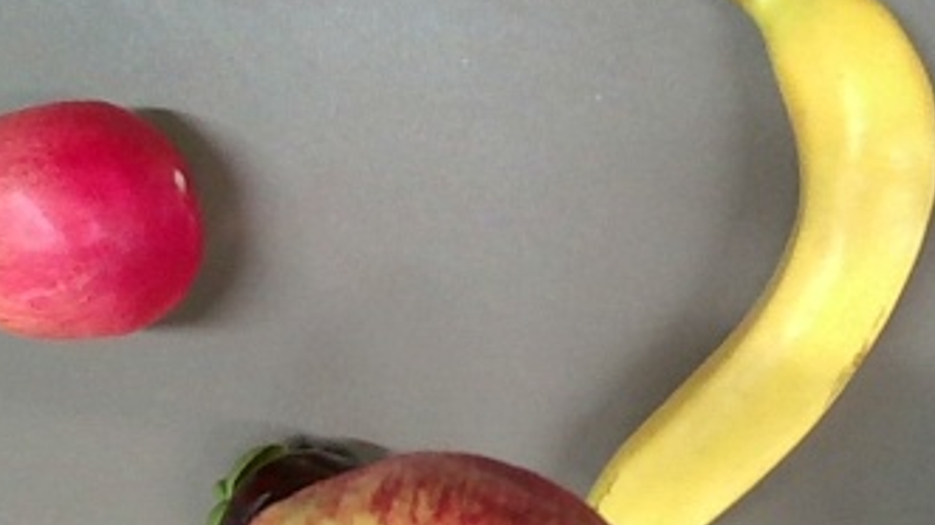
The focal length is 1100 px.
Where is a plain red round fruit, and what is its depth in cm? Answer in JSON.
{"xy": [66, 232], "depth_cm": 30.9}
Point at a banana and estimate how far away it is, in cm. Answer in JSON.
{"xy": [851, 74], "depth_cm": 29.6}
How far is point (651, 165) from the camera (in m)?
0.343
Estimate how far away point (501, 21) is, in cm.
34.0
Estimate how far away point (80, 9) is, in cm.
36.2
